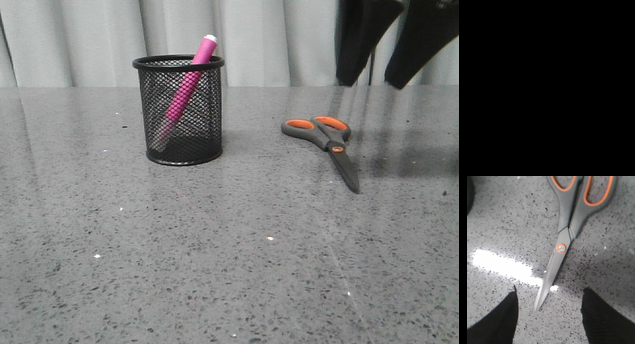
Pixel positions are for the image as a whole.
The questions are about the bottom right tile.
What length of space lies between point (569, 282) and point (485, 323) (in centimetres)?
13.7

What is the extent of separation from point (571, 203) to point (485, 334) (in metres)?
0.16

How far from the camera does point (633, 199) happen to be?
19.1cm

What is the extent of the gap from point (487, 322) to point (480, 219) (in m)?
0.17

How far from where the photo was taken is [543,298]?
8.17 inches

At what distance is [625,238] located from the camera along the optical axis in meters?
0.19

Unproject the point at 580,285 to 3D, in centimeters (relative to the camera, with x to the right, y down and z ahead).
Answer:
(3.5, 3.0, 20.3)

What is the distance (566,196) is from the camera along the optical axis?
190mm

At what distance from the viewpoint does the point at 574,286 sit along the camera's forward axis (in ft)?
0.67

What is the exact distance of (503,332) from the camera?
8.2cm

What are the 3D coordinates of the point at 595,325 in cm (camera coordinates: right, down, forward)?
(2.3, 3.4, 9.1)

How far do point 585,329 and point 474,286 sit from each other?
160mm

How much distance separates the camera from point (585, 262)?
0.20m

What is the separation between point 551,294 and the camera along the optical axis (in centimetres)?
20.8
